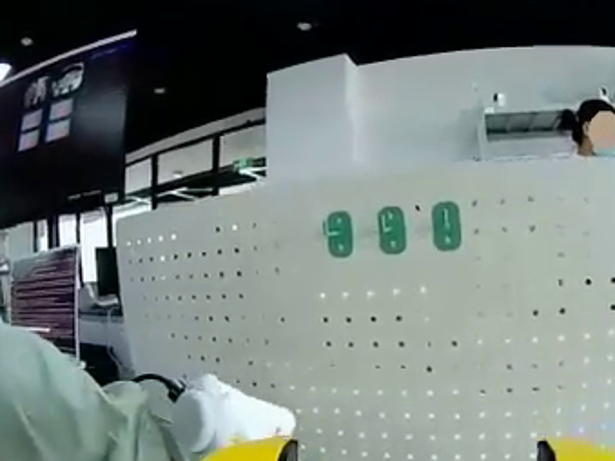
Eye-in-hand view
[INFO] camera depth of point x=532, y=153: 2.39 metres
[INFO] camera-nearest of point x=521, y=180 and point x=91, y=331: point x=521, y=180
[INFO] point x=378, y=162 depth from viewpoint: 2.92 metres
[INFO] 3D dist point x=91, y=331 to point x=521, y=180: 3.12 metres
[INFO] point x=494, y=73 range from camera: 2.51 metres
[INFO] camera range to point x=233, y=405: 0.22 metres
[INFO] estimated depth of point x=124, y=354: 2.44 metres
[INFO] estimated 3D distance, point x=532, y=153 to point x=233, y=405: 2.81 metres
